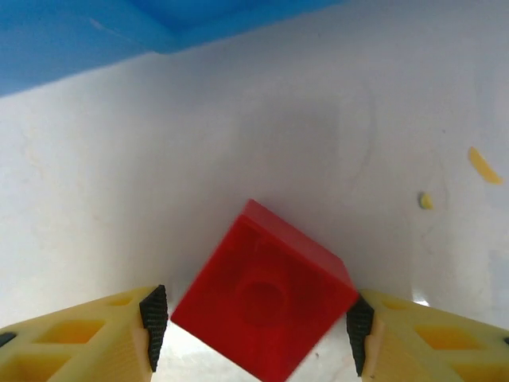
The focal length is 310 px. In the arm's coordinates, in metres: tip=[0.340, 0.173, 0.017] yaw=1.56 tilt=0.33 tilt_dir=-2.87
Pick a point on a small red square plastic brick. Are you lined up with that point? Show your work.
Small red square plastic brick: pixel (266, 302)
Spot straight below the gripper: (257, 302)
Offset right in the image ≈ 0.004 m
Offset up in the image ≈ 0.011 m
Image right, in the arm's axes = (cos(yaw), sin(yaw)) = (cos(1.56), sin(1.56)) = (0.011, 1.000)
Image up, in the arm's axes = (-sin(yaw), cos(yaw)) = (-1.000, 0.011)
Move = offset right * image right + offset up * image up = 0.004 * (0.011, 1.000) + 0.011 * (-1.000, 0.011) = (-0.011, 0.004) m
New position = tip + move = (0.340, 0.173) + (-0.011, 0.004) = (0.329, 0.177) m
Length of the move = sqrt((-0.011)^2 + 0.004^2) = 0.012 m
Lined up (within 0.02 m)? 0.012 < 0.02, so yes
